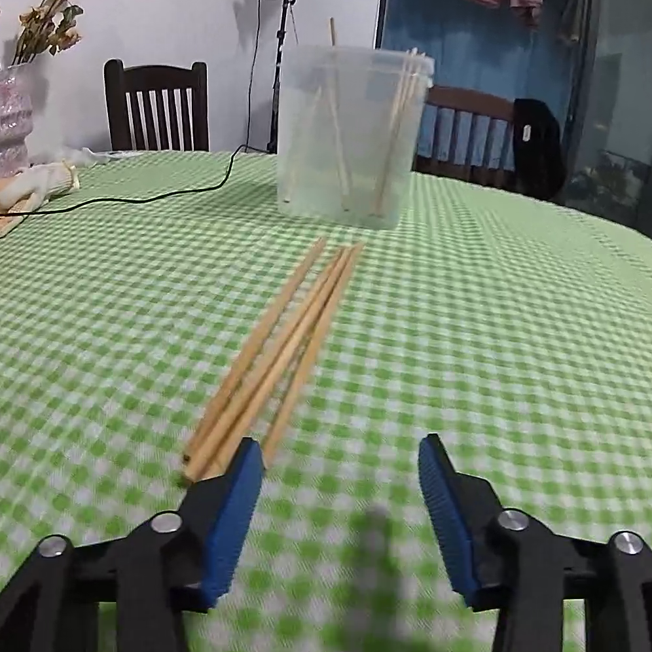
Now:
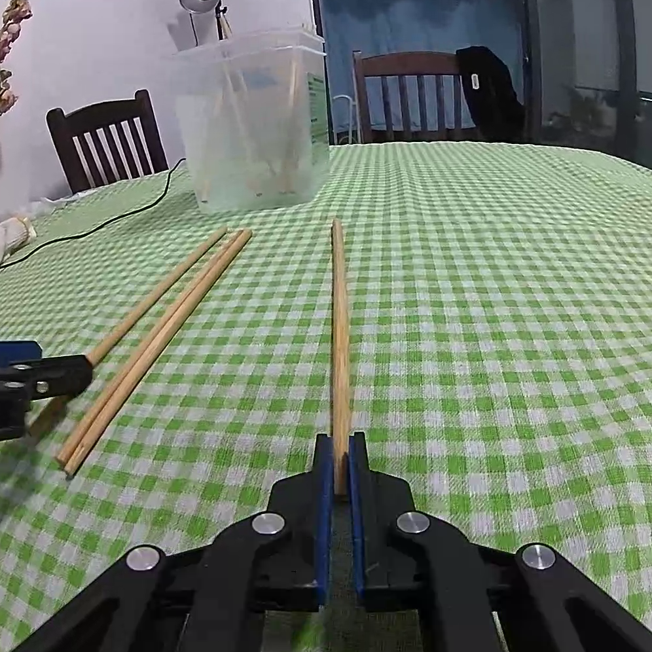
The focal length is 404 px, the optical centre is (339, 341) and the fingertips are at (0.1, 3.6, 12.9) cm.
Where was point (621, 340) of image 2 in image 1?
out of view
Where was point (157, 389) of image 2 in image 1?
[301, 411]
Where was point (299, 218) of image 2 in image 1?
[391, 247]
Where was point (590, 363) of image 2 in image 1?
[638, 442]
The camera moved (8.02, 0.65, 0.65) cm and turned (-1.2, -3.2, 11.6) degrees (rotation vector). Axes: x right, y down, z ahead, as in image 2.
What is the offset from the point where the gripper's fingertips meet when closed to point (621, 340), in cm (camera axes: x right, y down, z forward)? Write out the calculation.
Match in image 1: out of view, so can't triangulate
Depth ~ 16.5 cm
Right of the camera ~ 14.0 cm
Down from the camera ~ 0.0 cm
From the fingertips = (right, down, depth) - fingertips = (14.0, 0.0, 16.5) - (0.1, 3.6, 12.9) = (13.9, -3.6, 3.6) cm
Between the fingers? no
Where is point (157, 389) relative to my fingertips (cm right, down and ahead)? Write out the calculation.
Match in image 1: (301, 411)
Lens distortion: too large to triangulate
Depth ~ 17.1 cm
Right of the camera ~ -8.3 cm
Down from the camera ~ 2.2 cm
From the fingertips = (right, down, depth) - fingertips = (-8.3, 2.2, 17.1) - (0.1, 3.6, 12.9) = (-8.4, -1.4, 4.2) cm
Between the fingers? no
